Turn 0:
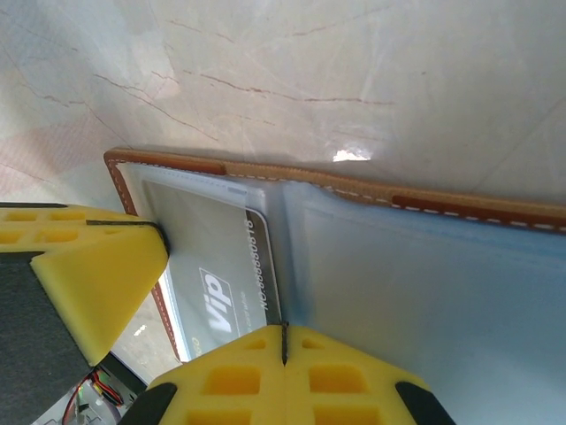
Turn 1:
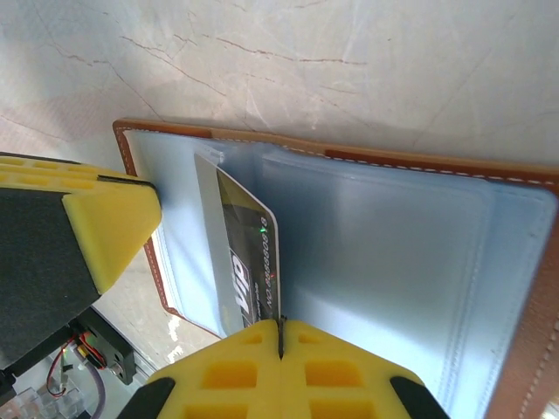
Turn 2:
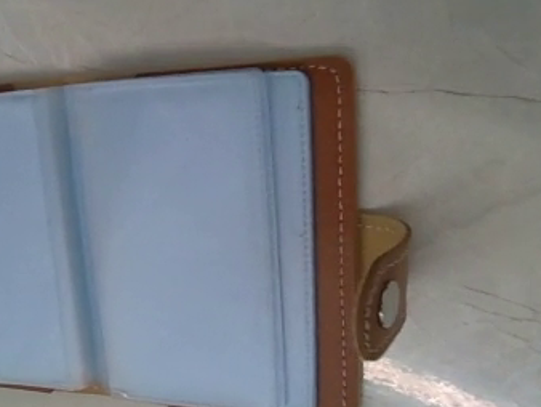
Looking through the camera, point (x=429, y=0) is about 15.6 centimeters away.
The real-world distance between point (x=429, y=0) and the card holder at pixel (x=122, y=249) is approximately 10.3 centimeters.
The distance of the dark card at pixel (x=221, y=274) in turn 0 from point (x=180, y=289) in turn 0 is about 3.0 centimeters.
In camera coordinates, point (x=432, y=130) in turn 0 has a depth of 5.7 centimeters.
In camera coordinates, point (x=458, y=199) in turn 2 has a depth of 16.5 centimeters.
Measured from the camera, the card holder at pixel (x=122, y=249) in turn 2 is 17.9 centimeters away.
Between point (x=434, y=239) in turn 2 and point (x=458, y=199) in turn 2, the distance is 1.2 centimeters.
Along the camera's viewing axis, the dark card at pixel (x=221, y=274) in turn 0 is 10.5 centimeters out.
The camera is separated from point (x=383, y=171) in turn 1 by 8.4 centimeters.
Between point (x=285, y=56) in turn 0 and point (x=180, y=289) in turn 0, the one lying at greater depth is point (x=180, y=289) in turn 0.
